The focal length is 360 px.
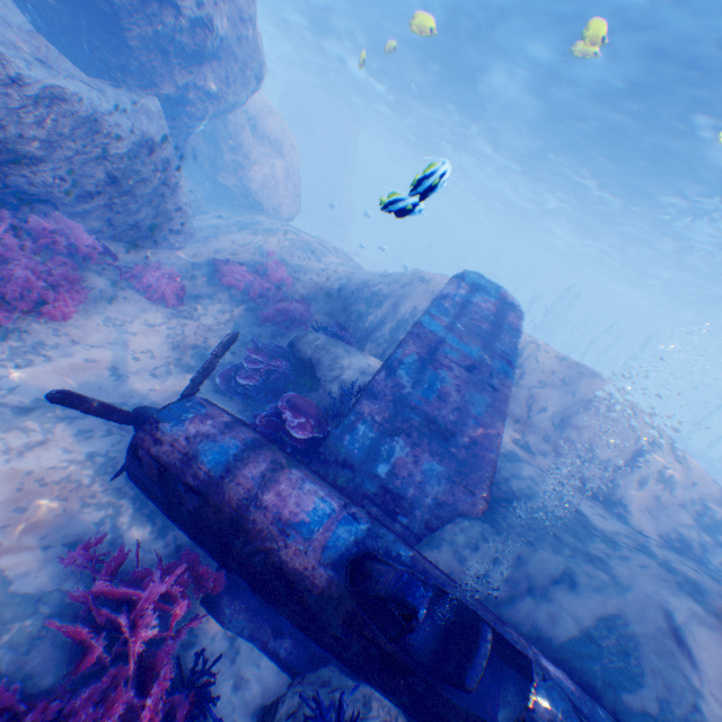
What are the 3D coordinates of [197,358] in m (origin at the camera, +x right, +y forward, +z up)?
(-3.65, 8.08, 0.06)

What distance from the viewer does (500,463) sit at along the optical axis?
21.8ft

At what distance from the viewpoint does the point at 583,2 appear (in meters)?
11.6

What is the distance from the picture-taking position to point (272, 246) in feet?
42.3

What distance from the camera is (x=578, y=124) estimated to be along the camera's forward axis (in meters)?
18.2

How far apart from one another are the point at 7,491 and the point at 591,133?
24.9 m

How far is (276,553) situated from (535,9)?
18554 millimetres

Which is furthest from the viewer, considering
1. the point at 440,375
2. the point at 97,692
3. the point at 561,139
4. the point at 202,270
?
the point at 561,139

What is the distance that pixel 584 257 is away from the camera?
4544 centimetres

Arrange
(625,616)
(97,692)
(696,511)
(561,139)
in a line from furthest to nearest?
1. (561,139)
2. (696,511)
3. (625,616)
4. (97,692)

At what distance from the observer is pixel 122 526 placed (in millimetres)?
4496

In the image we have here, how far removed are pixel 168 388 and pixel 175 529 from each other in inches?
115

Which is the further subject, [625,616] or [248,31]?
[248,31]

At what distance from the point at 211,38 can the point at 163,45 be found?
1.30 m

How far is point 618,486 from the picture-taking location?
24.4 feet

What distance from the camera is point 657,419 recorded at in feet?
163

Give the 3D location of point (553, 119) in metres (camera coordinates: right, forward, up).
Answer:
(10.12, 19.00, 12.74)

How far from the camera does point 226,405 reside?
23.6 ft

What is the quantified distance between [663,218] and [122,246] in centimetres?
2958

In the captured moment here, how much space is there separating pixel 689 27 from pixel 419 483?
15237 millimetres

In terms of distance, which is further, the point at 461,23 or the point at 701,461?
the point at 701,461

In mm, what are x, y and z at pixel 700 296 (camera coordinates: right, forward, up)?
(32427, 34531, 6205)

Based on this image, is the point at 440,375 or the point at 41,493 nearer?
the point at 41,493
